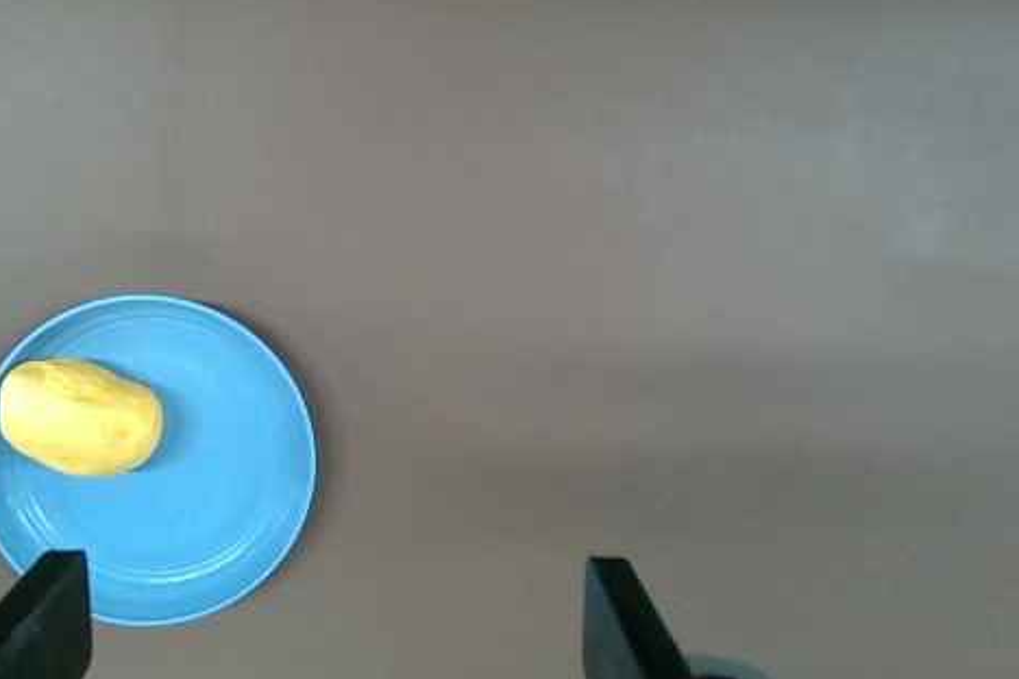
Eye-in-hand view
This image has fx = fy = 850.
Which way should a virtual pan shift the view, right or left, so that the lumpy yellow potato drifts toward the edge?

right

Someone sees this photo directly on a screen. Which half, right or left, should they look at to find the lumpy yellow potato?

left

